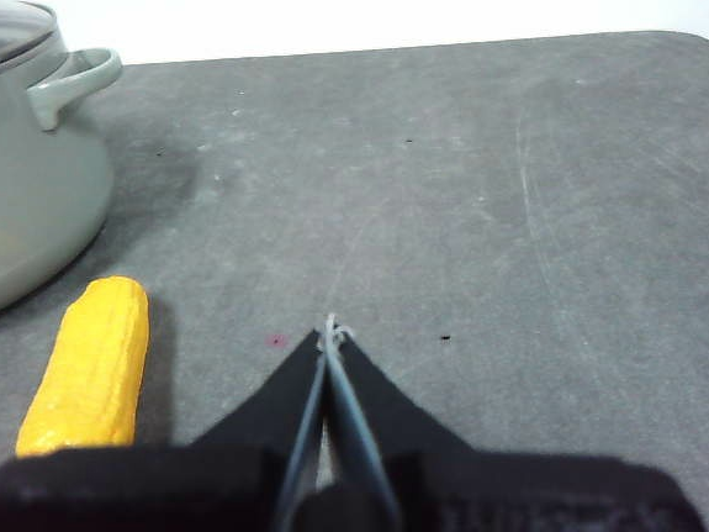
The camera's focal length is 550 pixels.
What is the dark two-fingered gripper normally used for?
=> It is used for grasping and picking up objects.
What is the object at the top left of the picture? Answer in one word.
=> Pot
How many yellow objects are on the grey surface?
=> There is one yellow object on the grey surface.
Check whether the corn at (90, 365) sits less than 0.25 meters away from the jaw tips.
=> yes
